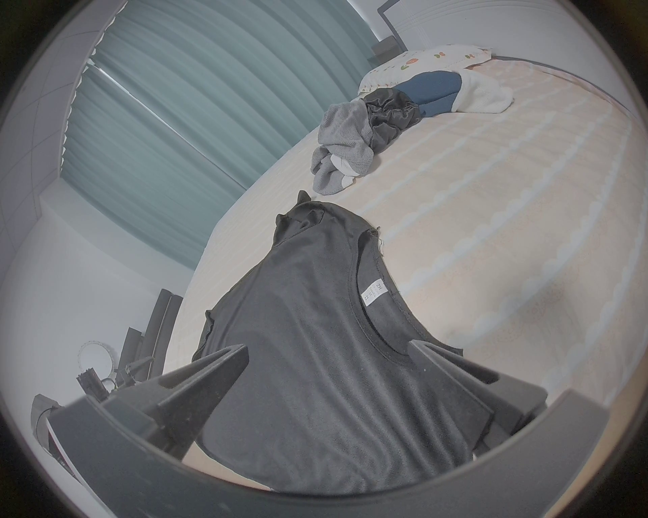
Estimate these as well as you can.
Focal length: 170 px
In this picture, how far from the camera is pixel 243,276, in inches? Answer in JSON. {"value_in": 17.1}
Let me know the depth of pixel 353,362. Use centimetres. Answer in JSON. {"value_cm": 16.7}
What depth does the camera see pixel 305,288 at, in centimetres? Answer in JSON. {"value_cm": 26.7}
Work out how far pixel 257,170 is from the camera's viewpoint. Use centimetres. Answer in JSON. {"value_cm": 143.6}
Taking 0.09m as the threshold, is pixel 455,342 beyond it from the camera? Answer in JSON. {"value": true}
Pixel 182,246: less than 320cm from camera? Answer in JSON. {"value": true}
